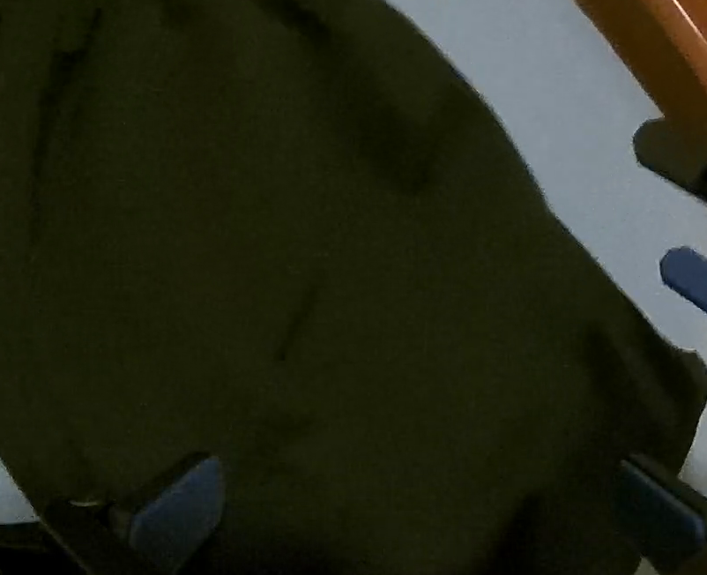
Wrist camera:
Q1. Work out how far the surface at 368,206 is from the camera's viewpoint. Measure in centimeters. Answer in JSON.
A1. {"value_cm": 20.5}

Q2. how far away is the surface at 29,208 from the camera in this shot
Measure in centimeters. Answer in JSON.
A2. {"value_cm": 15.2}

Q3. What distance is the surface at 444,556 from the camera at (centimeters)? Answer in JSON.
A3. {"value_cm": 18.0}

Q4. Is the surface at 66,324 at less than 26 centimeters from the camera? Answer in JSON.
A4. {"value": true}

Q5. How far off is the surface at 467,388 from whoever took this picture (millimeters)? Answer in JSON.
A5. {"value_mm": 207}

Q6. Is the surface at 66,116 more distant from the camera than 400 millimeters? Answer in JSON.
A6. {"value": false}

